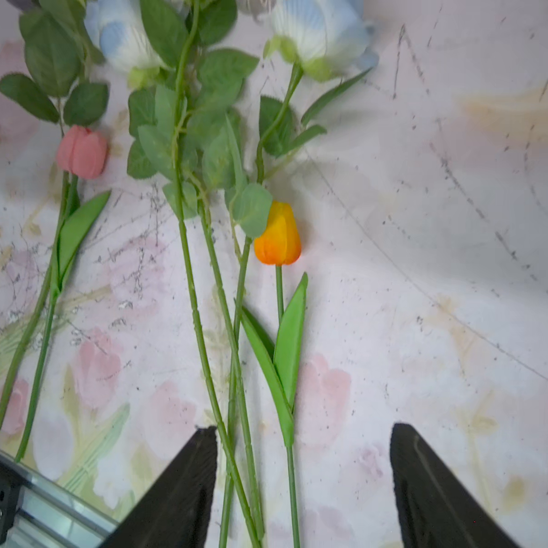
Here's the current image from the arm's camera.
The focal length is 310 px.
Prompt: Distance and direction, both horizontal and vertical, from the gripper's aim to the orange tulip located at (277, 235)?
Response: Depth aside, aligning with the orange tulip located at (277, 235) needs a move of 0.7 inches left and 0.3 inches up.

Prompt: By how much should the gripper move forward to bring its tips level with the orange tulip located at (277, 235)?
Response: The fingertips would draw even with the orange tulip located at (277, 235) after a forward move of 5.6 inches.

